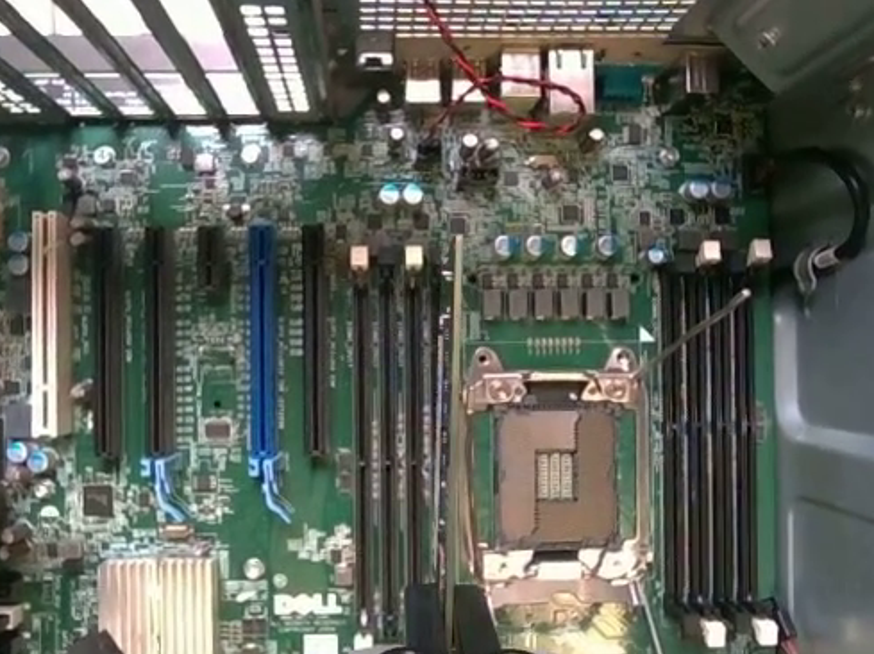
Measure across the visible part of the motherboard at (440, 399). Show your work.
Actual size ≈ 30.9 cm
Edges: (4, 422), (771, 382)
Size in the image = √((771 - 4)² + (422 - 382)²) = 768 px
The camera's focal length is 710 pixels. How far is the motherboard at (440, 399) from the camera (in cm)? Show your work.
Depth = focal length · actual size / size in the image = 710 · 30.9 / 768 = 28.6 cm
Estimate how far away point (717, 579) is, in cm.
28.2
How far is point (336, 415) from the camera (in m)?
0.283
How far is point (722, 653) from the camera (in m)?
0.284
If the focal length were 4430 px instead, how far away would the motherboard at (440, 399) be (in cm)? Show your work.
Depth = focal length · actual size / size in the image = 4430 · 30.9 / 768 = 178.2 cm
